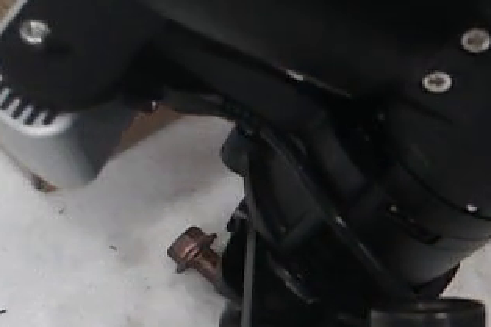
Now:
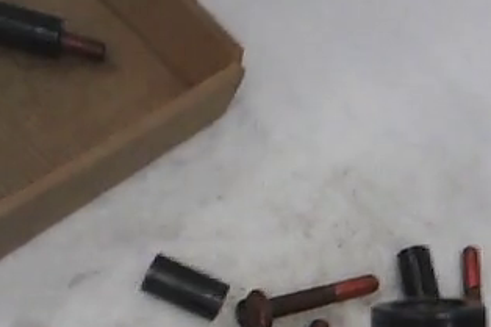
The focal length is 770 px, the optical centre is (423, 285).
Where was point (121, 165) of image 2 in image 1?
hidden
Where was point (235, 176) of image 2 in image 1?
hidden
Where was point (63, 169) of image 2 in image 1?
hidden
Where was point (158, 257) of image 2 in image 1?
hidden
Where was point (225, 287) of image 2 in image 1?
hidden
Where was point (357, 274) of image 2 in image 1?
hidden
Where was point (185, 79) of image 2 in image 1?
out of view
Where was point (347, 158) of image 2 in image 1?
hidden
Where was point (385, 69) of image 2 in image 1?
out of view
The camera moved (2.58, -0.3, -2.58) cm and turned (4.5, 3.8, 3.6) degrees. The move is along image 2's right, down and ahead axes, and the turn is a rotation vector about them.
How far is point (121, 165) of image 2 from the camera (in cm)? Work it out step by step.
Match in image 1: hidden, so can't triangulate
Depth ≈ 34.0 cm
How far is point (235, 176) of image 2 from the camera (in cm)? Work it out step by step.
Match in image 1: hidden, so can't triangulate
Depth ≈ 38.5 cm
